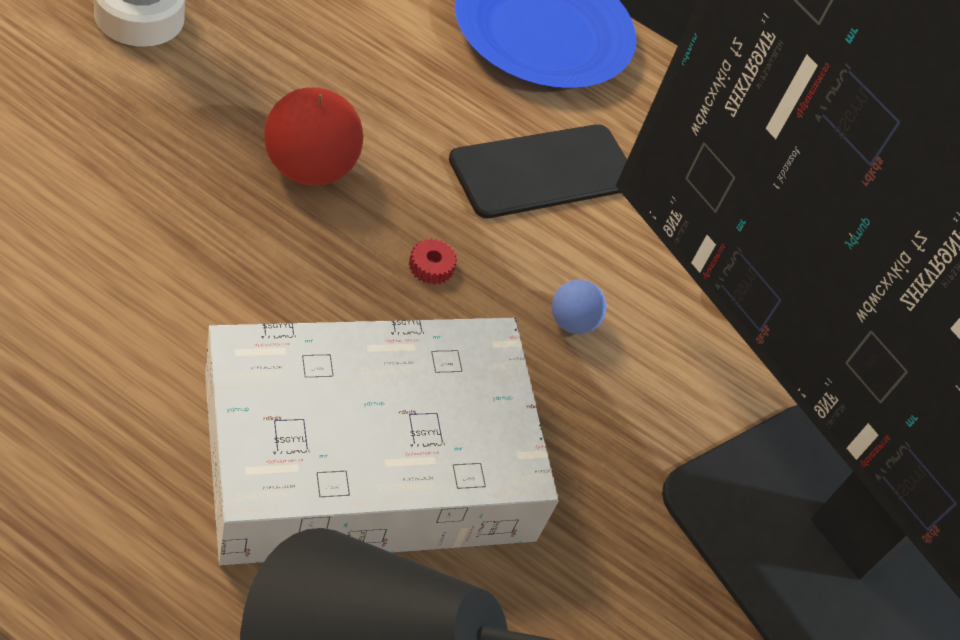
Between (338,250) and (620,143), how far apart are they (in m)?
0.294

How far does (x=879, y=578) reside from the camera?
3.089 ft

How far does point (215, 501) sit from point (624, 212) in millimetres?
445

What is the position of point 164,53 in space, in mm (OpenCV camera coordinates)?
(-270, -228, 1108)

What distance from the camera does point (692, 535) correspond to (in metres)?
0.931

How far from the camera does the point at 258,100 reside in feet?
3.608

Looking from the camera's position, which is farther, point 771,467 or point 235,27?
point 235,27

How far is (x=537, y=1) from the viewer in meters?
1.247

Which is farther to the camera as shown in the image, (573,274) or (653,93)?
(653,93)

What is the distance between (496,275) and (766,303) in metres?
0.236

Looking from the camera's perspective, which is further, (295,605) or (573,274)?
(573,274)

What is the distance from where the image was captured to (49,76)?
1066 millimetres

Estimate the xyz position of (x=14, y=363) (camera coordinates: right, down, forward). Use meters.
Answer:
(-0.325, 0.030, 0.905)

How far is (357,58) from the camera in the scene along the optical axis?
115.5 centimetres

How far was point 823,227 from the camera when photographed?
0.828 metres

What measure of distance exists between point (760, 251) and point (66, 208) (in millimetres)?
520

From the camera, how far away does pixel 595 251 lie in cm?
108.1
